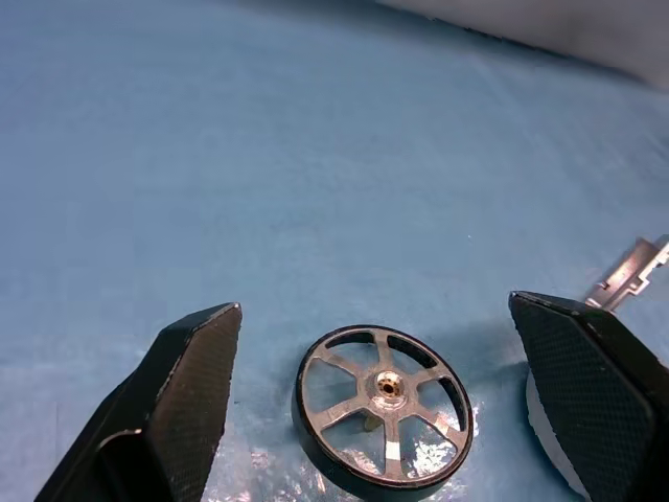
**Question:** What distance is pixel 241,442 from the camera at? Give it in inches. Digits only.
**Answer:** 7.3

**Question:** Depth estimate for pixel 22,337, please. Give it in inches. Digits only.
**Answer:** 6.9

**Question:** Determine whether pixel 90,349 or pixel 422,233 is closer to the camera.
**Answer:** pixel 90,349

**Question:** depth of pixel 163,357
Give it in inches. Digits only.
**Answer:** 2.8

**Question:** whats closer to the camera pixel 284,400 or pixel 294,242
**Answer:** pixel 284,400

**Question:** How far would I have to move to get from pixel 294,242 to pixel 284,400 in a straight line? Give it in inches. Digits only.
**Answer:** 4.0

